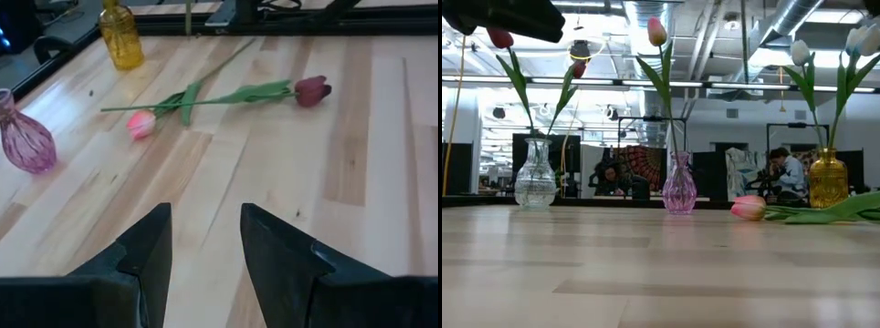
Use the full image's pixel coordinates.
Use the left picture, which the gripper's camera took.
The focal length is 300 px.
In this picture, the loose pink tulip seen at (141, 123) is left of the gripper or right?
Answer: Left
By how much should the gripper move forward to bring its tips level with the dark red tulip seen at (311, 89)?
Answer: 29.5 cm
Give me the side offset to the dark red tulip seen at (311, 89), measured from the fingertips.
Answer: Right: 16.0 cm
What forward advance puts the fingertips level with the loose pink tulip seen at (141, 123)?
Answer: 29.5 cm
